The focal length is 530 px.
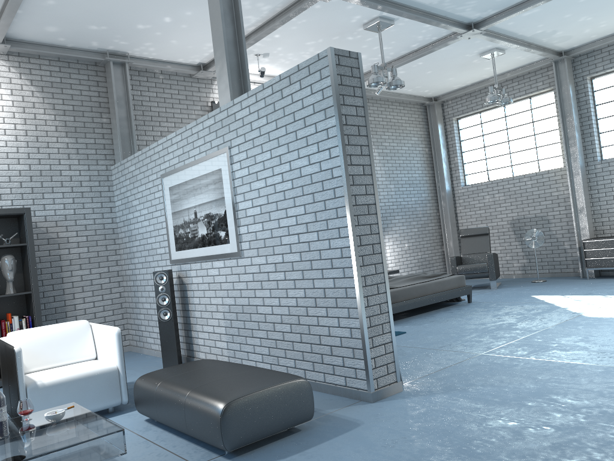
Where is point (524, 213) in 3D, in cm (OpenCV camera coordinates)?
(426, -33, 1039)

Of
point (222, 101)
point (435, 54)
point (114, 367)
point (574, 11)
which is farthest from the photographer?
point (435, 54)

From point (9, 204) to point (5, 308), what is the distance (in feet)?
4.09

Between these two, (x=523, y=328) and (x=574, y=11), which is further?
(x=574, y=11)

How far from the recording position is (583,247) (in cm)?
906

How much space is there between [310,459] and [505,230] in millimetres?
8943

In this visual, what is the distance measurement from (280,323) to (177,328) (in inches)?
69.2

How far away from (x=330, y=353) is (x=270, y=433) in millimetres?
1005

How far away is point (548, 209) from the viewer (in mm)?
10020

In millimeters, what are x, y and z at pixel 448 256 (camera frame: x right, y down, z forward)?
(3087, 568, 11574)

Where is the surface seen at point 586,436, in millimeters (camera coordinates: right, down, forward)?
(1426, 1049, 2716)

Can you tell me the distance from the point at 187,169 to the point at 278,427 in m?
3.15

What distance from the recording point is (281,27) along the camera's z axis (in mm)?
6974

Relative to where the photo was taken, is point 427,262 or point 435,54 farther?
point 427,262

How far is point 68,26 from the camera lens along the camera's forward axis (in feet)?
20.4

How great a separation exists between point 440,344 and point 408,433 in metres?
2.37

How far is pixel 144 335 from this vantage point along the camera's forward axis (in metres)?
6.75

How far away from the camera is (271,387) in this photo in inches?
123

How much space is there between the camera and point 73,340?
14.9ft

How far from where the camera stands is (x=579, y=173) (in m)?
9.25

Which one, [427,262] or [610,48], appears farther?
[427,262]

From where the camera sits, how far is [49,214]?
6677mm

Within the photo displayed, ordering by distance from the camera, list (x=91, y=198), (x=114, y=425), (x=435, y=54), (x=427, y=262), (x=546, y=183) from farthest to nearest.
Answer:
(x=427, y=262)
(x=546, y=183)
(x=435, y=54)
(x=91, y=198)
(x=114, y=425)
